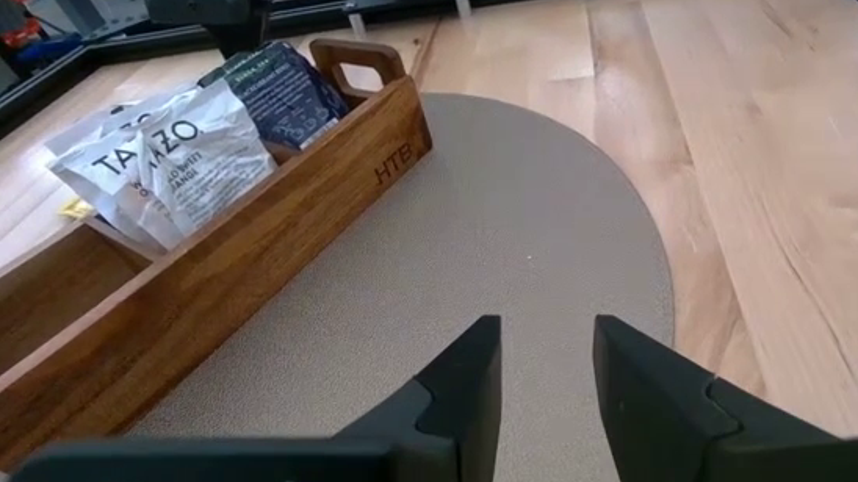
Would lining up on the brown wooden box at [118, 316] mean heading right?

No.

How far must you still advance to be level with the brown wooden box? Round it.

0.07 meters.

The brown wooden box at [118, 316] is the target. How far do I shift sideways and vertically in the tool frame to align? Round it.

Left: 0.16 meters and down: 0.03 meters.

